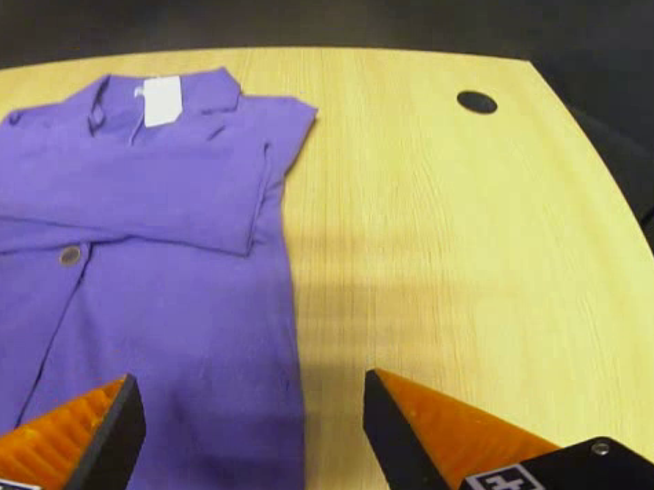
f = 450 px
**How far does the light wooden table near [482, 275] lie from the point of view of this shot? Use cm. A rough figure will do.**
The light wooden table near [482, 275] sits about 35 centimeters away.

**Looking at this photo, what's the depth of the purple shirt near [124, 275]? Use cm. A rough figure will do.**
32 centimeters or so.

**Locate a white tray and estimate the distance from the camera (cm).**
This image doesn't seem to have a white tray in it.

